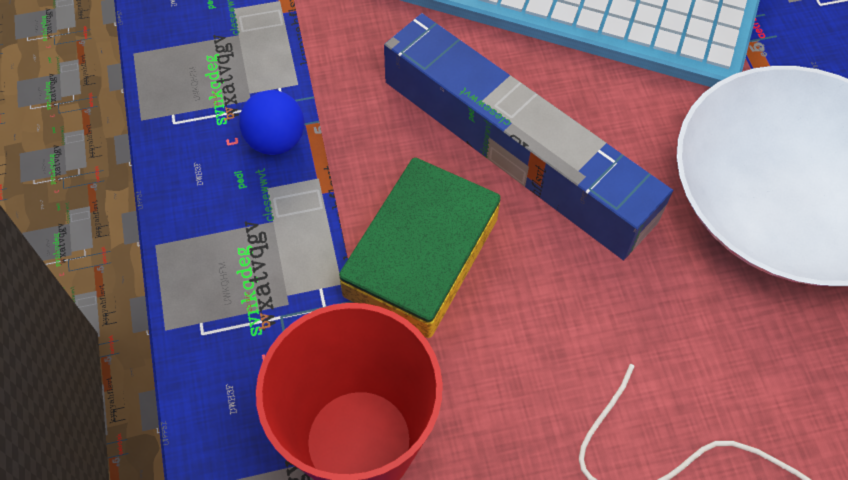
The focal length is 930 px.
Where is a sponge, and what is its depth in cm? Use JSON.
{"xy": [421, 245], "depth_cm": 56.4}
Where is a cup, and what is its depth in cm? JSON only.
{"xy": [349, 393], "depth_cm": 54.6}
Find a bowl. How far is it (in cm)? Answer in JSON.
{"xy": [773, 170], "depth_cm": 62.4}
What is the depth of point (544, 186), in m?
0.601
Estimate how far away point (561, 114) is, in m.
0.597
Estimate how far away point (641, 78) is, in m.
0.666
